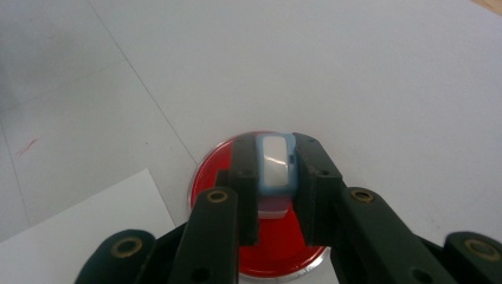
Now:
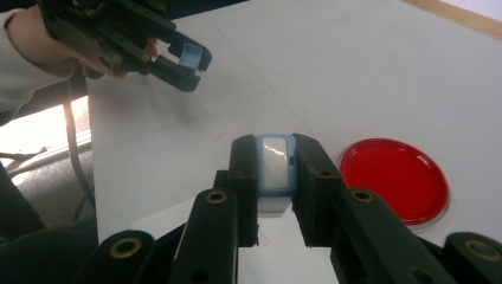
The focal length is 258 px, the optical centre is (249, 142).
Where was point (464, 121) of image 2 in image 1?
[376, 90]
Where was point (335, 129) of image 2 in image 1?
[208, 116]
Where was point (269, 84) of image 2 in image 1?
[124, 51]
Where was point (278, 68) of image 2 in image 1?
[142, 24]
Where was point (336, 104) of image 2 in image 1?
[216, 77]
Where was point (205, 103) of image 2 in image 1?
[19, 88]
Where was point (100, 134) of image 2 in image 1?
out of view
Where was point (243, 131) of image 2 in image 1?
[72, 132]
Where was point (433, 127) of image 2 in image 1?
[339, 102]
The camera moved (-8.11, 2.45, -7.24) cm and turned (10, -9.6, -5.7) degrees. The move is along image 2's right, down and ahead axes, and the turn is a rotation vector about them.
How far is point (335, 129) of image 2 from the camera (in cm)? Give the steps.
Same point in image 1: (208, 116)
Lens distortion: small
With the camera's turn undone = (208, 116) rotated by (-10, 9.6, 5.7) degrees = (252, 159)
Shift in x = 252 - 335 = -83 px
Pixels from centre = 252 - 249 = 3 px
Depth = (focal length * move right - pixels from centre * move ahead) / shift = (258 * (-8.11) - 3 * (-7.24)) / (-83) = (-2092.38 - (-21.72)) / (-83) = -2070.66 / (-83) = 24.9 cm
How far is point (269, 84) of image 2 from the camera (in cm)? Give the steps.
Same point in image 1: (124, 51)
Lens distortion: small
With the camera's turn undone = (124, 51) rotated by (-10, 9.6, 5.7) degrees = (184, 94)
Shift in x = 184 - 269 = -85 px
Pixels from centre = 184 - 249 = -65 px
Depth = (focal length * move right - pixels from centre * move ahead) / shift = (258 * (-8.11) - (-65) * (-7.24)) / (-85) = (-2092.38 - 470.6) / (-85) = -2562.98 / (-85) = 30.2 cm
